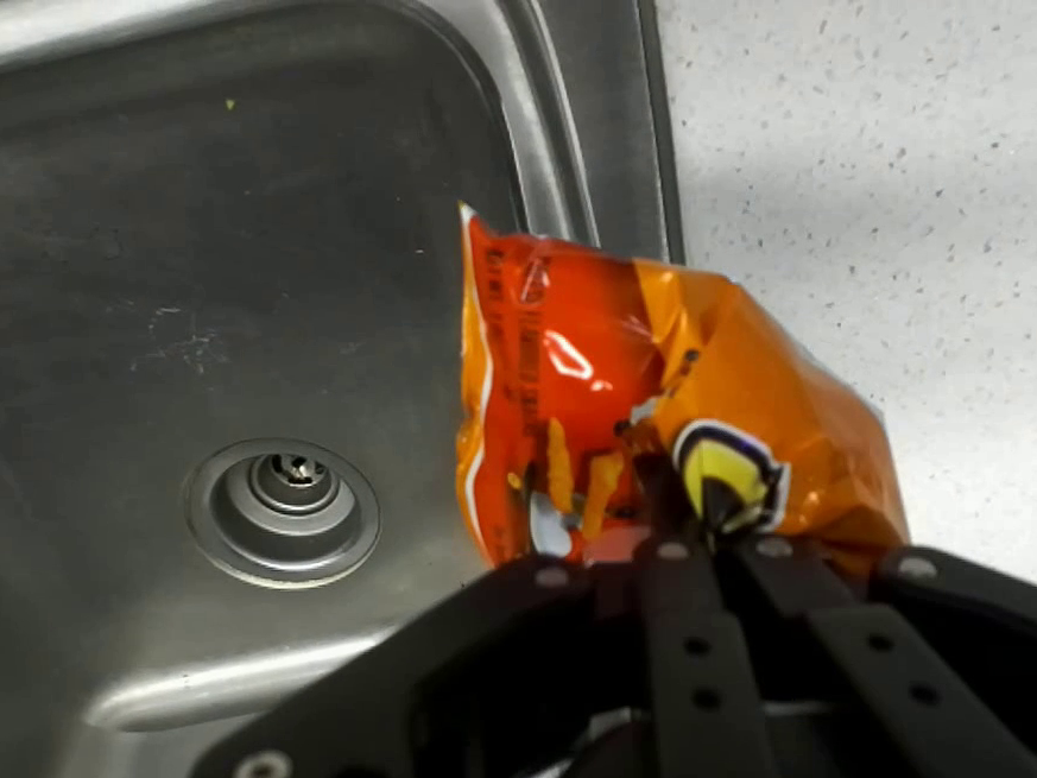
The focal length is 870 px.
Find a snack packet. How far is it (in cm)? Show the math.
Pixel: (674, 393)
Endpoints: (461, 387), (855, 395)
Size in the image = sqrt((855 - 461)^2 + (395 - 387)^2) = 394 px
Real size ≈ 7.1 cm
Depth = focal length * real size / size in the image = 870 * 7.1 / 394 = 15.7 cm
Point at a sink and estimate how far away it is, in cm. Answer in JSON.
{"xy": [614, 132], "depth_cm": 27.1}
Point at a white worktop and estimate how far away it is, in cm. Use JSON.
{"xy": [1031, 356], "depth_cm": 33.5}
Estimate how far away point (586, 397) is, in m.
0.153
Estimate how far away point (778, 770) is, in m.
0.079
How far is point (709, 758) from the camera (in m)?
0.078
